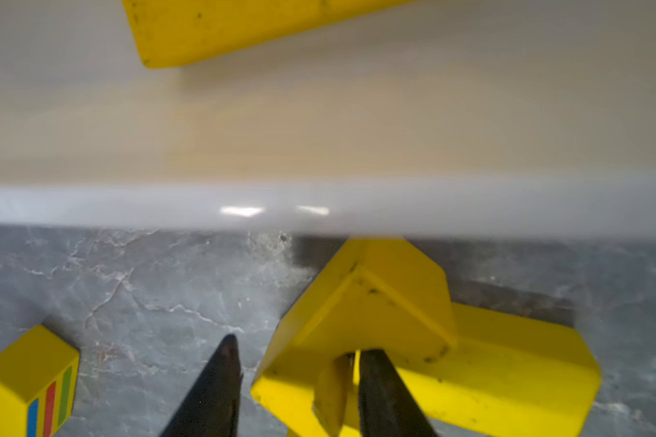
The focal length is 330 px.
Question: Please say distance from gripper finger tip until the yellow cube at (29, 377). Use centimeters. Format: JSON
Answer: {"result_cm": 14.4}

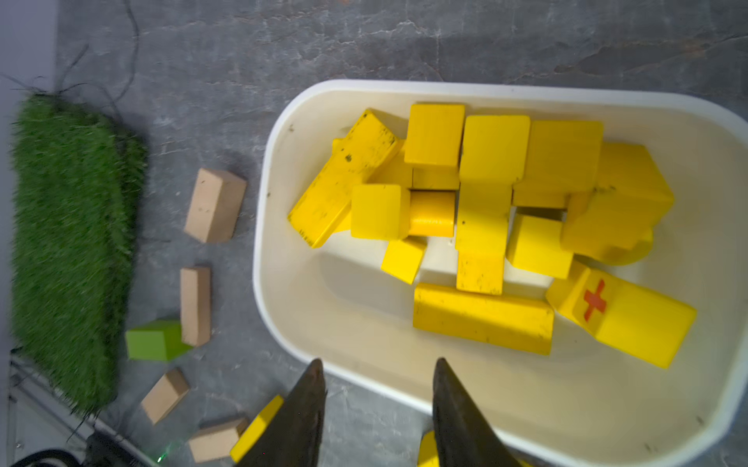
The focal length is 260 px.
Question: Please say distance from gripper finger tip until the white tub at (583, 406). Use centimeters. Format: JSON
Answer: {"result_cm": 13.8}

